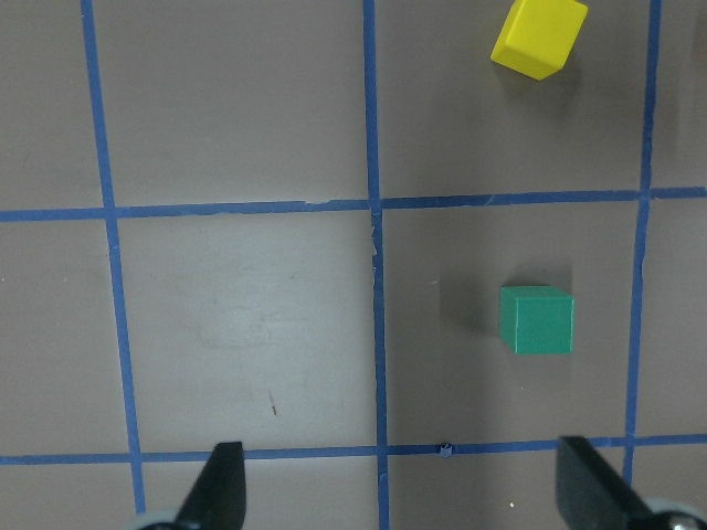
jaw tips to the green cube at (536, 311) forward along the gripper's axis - 26.7 cm.
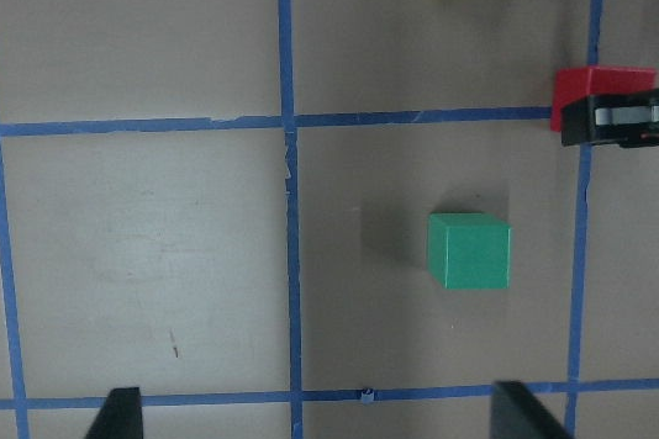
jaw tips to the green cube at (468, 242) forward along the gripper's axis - 26.7 cm.
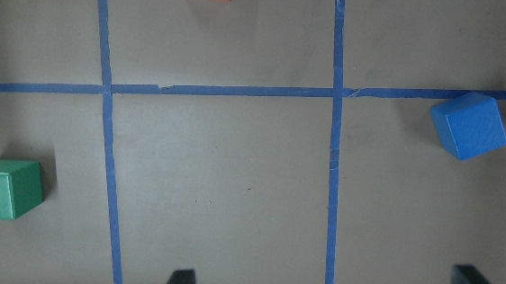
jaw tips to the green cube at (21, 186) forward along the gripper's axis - 26.6 cm.
